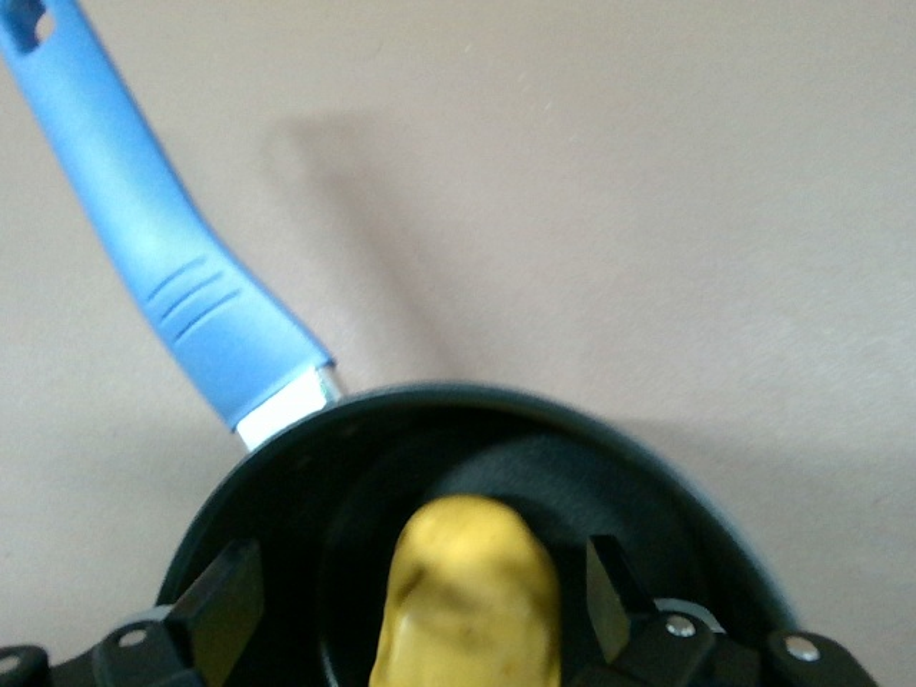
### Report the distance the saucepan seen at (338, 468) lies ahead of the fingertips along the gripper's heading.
3.1 cm forward.

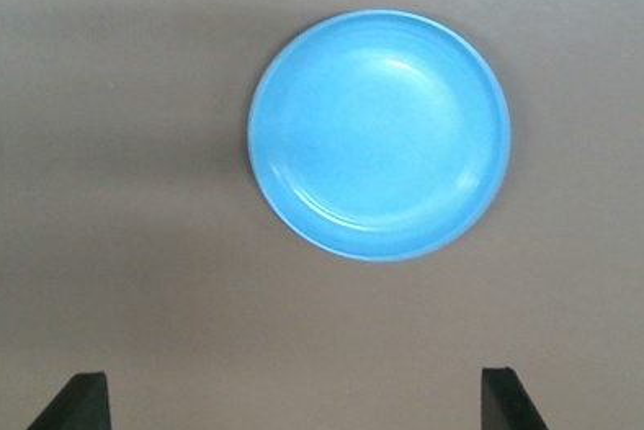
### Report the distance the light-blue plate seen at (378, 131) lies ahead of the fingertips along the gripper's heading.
33.2 cm forward.

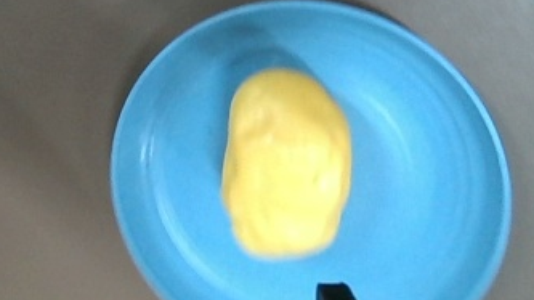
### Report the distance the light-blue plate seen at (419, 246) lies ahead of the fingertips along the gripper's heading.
13.4 cm forward.

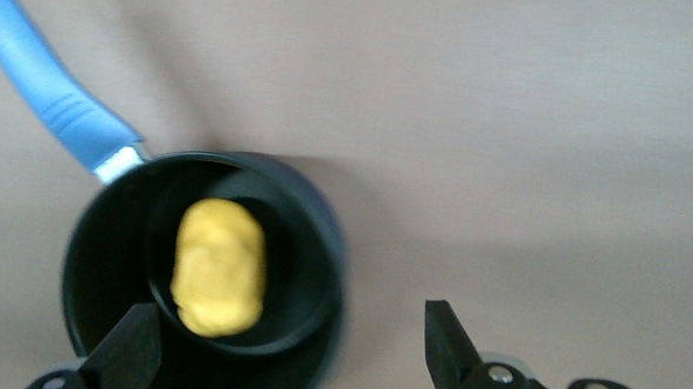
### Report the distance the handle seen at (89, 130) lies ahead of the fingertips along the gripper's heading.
9.6 cm forward.

